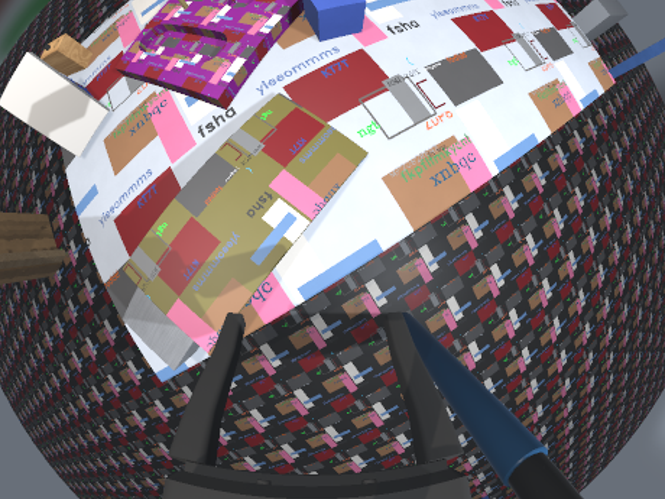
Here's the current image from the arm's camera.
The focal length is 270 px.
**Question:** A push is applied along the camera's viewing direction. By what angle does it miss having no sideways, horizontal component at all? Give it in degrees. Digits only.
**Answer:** 3

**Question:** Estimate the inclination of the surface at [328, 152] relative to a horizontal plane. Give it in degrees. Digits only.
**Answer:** 13

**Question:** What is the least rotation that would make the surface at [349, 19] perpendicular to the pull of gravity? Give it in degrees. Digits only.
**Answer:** 90

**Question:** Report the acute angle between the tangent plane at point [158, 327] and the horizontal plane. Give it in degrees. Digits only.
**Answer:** 0

